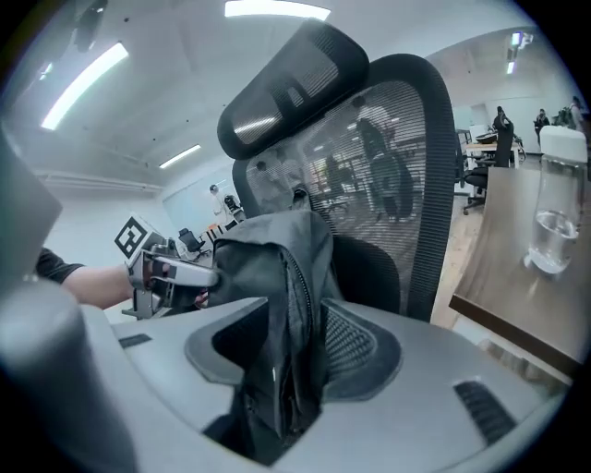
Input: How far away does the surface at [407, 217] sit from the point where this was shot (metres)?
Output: 0.168 m
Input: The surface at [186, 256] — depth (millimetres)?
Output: 3840 mm
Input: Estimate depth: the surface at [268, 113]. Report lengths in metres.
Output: 0.238 m
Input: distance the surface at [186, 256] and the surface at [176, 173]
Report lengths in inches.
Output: 105.2 in
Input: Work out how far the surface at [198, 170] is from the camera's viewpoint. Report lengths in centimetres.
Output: 361.9 cm
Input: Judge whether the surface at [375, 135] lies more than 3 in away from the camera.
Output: yes
